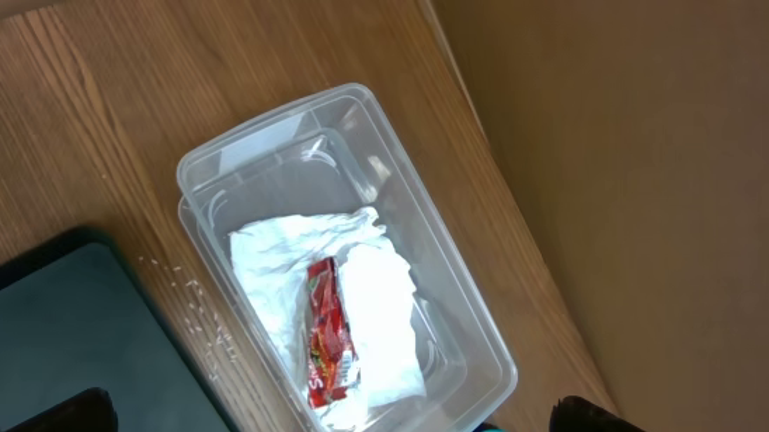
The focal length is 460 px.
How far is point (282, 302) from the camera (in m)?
0.437
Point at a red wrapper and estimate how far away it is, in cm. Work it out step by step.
Location: (331, 352)
Opposite edges: (332, 258), (334, 400)
Span in the image = sqrt((334 - 332)**2 + (400 - 258)**2) = 142 px
True span ~ 12.9 cm
Distance = focal length * true span / span in the image = 460 * 12.9 / 142 = 41.8 cm
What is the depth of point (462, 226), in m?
0.537
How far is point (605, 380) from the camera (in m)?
0.578
